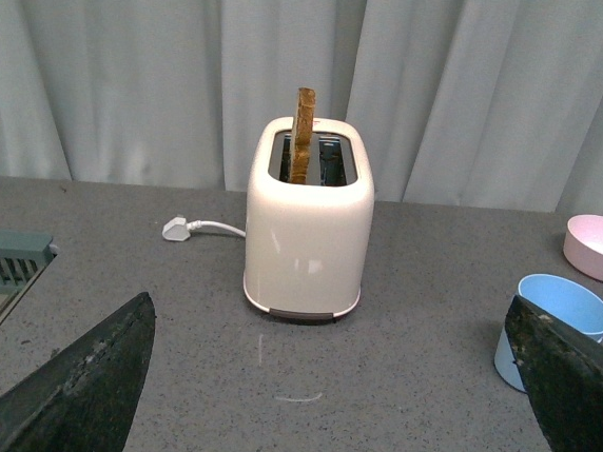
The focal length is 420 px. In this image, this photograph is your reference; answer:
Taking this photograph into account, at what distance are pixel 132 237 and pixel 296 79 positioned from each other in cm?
33.0

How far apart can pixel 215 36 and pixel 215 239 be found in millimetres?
293

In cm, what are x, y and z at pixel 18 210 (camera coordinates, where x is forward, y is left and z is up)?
(63.3, 43.8, 2.5)

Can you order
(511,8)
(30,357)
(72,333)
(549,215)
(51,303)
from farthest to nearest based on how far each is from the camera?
(549,215)
(511,8)
(51,303)
(72,333)
(30,357)

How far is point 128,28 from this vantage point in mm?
593

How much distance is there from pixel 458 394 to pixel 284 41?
1.615 ft

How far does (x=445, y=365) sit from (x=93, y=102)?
629 millimetres

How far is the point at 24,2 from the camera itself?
57.6 centimetres

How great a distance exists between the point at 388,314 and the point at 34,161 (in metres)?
0.63

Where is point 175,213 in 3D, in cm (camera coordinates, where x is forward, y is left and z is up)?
(65.1, 19.7, 2.0)

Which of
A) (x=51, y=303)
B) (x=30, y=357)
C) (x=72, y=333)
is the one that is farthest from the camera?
(x=51, y=303)

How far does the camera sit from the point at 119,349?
3.12 inches

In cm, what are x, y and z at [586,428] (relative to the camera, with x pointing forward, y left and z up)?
(7.7, -5.2, -3.7)

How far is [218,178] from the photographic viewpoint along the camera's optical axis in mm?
725

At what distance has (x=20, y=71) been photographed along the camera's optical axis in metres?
0.61

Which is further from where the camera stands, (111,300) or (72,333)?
(111,300)

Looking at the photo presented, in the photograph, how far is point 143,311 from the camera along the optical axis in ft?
0.30

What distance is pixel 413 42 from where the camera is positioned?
0.59 meters

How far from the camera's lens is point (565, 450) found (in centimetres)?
8.2

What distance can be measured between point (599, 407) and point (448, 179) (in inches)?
25.78

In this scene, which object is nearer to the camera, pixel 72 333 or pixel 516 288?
pixel 72 333

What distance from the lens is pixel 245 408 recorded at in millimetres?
380

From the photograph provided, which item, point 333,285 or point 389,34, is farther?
point 389,34
